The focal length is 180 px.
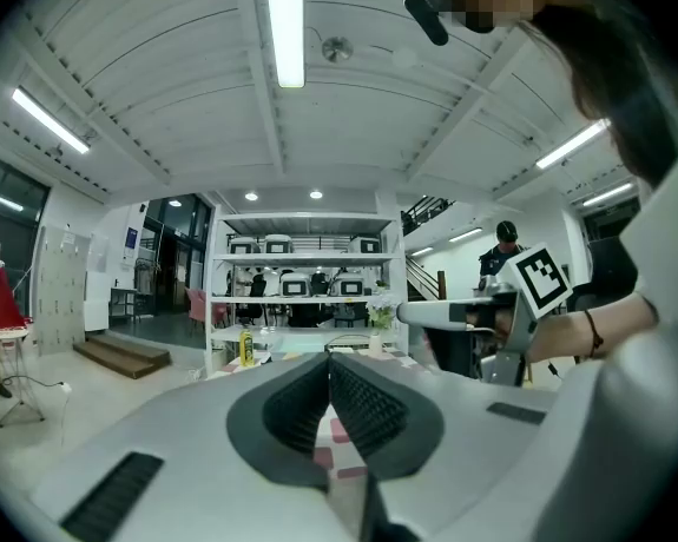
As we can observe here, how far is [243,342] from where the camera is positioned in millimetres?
650

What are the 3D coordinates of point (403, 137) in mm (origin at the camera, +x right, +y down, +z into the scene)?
(850, -1713, 1904)

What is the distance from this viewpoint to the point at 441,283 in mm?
4445

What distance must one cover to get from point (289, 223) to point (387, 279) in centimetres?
139.7

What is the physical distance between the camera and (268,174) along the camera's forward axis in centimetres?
232.7

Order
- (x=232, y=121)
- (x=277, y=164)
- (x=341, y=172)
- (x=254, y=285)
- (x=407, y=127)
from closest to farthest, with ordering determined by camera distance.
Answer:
(x=232, y=121) → (x=407, y=127) → (x=277, y=164) → (x=341, y=172) → (x=254, y=285)

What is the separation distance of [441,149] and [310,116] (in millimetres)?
1644

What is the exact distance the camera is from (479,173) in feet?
7.80

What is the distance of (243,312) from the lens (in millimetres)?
2906

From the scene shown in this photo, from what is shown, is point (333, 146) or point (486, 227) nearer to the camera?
point (333, 146)

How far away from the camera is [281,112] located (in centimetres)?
147.9

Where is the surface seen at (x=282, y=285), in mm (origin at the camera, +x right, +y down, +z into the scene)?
(-561, 148, 1713)

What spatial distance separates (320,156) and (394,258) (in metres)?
1.78

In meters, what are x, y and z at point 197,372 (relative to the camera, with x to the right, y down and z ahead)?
(-1.773, 1.310, 1.699)

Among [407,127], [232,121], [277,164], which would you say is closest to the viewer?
[232,121]

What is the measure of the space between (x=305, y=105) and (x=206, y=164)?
175.2 centimetres

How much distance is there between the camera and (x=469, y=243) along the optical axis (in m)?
4.53

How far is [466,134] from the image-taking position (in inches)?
65.40

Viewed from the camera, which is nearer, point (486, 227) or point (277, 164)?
point (277, 164)

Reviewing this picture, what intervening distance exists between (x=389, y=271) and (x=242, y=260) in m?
1.74

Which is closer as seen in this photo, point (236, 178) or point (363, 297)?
point (363, 297)

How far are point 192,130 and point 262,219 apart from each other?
4.956 ft

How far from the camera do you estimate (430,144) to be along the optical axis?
190.1cm
